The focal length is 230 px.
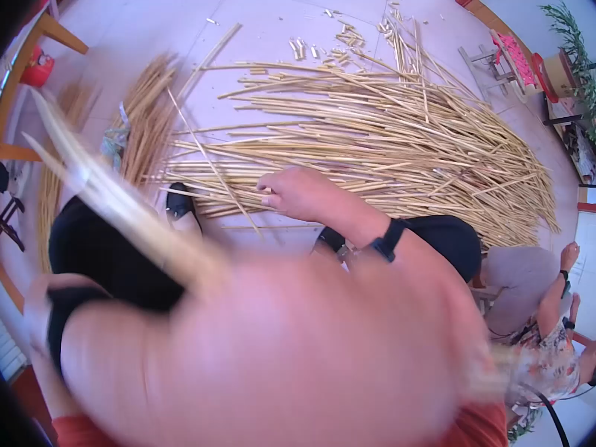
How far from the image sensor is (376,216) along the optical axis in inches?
10.99

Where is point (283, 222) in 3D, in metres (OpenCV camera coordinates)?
(-0.041, -0.003, 0.637)

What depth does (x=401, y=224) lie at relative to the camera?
10.81 inches

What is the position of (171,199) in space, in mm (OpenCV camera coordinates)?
(-352, -62, 564)

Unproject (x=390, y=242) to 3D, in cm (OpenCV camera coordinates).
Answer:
(11.5, 2.5, 26.9)

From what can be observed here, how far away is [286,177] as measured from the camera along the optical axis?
12.20 inches

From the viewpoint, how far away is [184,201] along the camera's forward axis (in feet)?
1.873

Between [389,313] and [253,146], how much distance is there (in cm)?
51.4

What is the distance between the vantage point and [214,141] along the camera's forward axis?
57.0 centimetres

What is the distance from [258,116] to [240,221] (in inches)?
11.58

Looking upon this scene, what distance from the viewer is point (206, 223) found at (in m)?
0.613

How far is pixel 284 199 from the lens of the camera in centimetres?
31.2

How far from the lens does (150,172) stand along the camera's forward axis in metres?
0.551

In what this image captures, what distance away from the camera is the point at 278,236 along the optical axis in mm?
648
